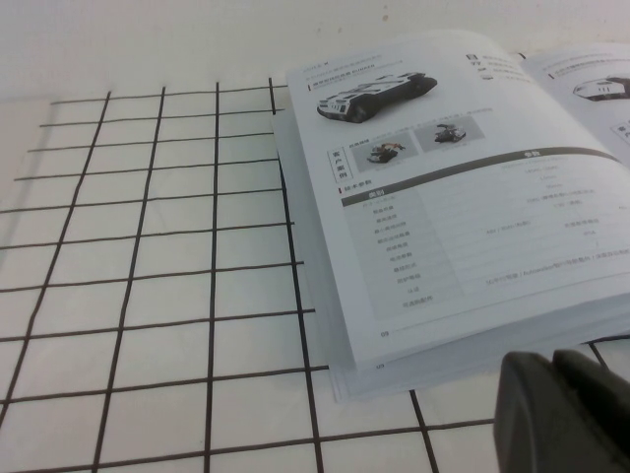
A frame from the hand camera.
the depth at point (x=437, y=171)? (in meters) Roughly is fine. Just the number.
0.36
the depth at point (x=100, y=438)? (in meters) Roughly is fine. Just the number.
0.29
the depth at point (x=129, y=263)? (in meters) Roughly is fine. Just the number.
0.38
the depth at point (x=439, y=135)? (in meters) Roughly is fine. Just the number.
0.38
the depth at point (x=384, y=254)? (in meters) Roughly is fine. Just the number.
0.33
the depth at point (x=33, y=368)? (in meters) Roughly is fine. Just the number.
0.32
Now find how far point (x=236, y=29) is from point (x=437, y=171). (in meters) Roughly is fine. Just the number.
0.28
